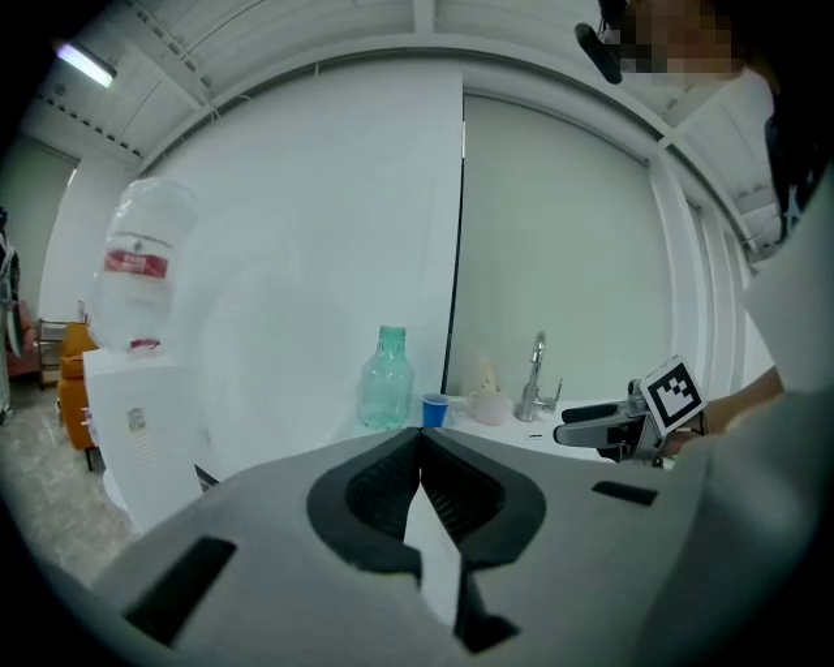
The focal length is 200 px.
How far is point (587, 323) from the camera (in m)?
0.71
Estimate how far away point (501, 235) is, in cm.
73.1
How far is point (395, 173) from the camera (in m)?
0.59
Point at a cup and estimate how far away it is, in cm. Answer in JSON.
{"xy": [435, 404], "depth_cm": 45.7}
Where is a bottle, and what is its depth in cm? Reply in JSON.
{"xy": [386, 386], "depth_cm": 43.3}
